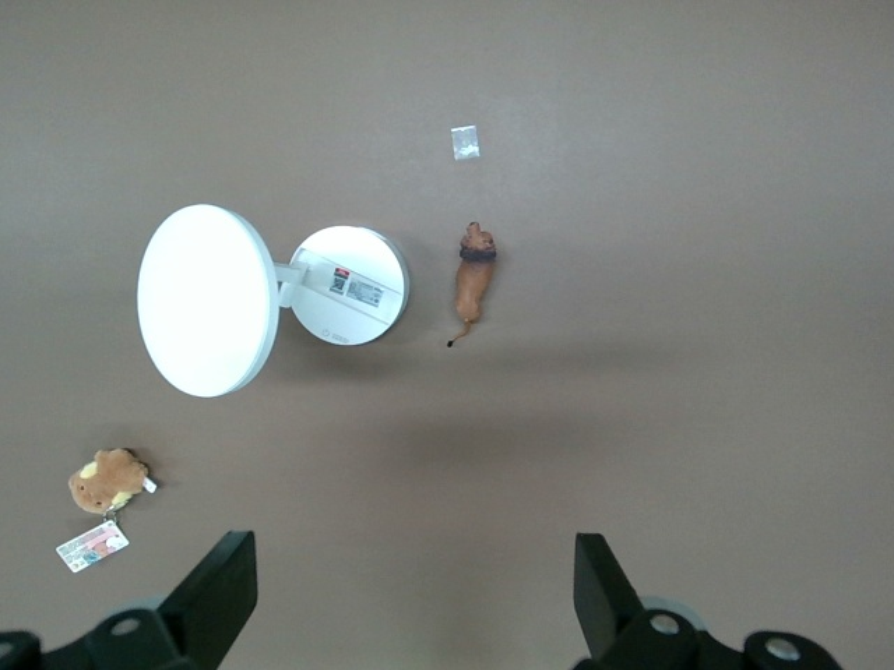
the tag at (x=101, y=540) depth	635 mm
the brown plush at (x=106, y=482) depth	591 mm
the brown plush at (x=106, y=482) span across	75 mm
